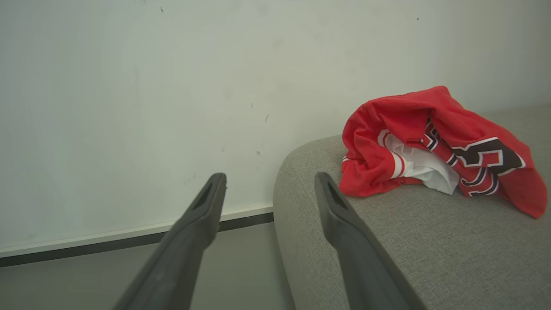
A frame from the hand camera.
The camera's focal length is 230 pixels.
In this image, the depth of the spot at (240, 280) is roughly 52.7 cm.
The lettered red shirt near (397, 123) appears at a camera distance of 25.1 cm.
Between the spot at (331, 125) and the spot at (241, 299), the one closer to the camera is the spot at (241, 299).
